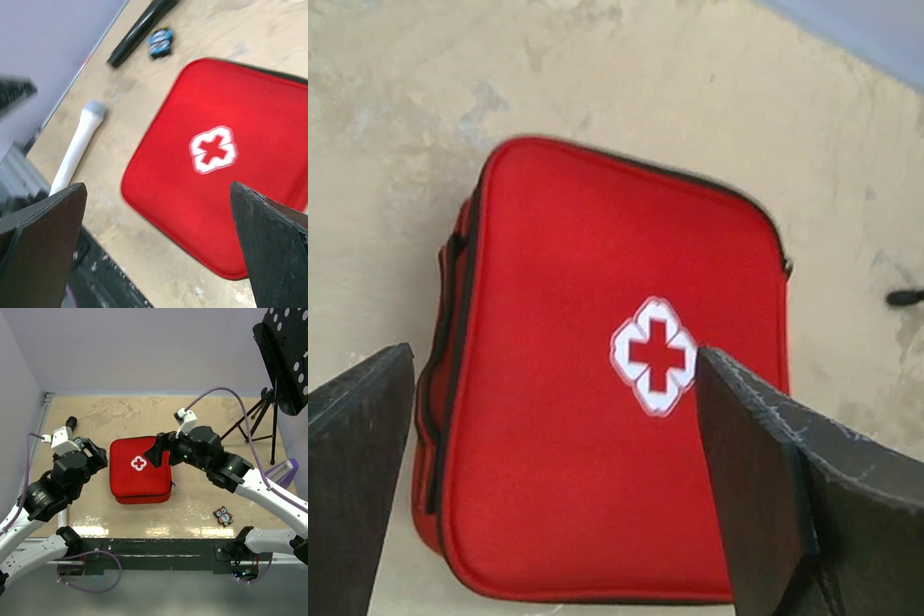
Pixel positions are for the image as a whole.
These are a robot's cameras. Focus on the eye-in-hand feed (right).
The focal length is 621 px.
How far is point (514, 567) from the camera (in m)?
0.29
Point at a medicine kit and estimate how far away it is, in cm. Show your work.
Pixel: (608, 397)
Endpoints: (569, 600), (640, 163)
Span in the image = √((640 - 569)² + (600 - 163)²) = 443 px
Physical span ≈ 24.7 cm
Depth = focal length · physical span / span in the image = 621 · 24.7 / 443 = 34.6 cm
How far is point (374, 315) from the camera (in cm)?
39.4
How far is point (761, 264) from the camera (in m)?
0.41
